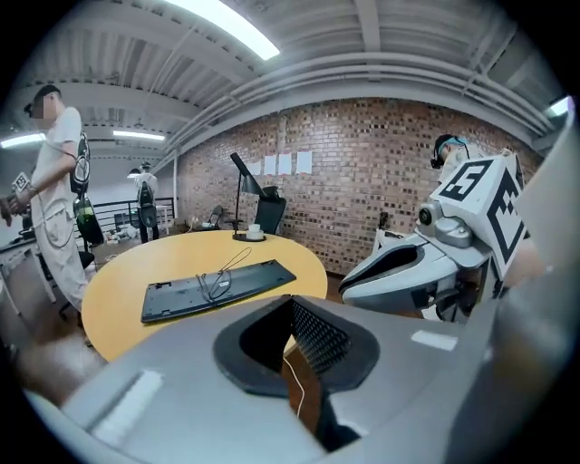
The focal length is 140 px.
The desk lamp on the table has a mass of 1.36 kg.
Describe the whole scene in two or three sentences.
A rounded yellow table holding a keyboard with a cable, a desk lamp and a white cup stands in a large room with a brick wall. A person in light clothes is on the left, another person is further back, and someone on the right is near a gripper device with black-and-white markers. Part of a grey gripper fills the bottom of the view.

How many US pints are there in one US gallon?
8 pints

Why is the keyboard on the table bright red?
It's black, not red.

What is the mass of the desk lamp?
The desk lamp has a mass of 1.36 kg.

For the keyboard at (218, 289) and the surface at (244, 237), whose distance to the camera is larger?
the surface at (244, 237)

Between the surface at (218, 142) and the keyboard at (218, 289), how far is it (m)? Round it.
roughly 3.3 metres

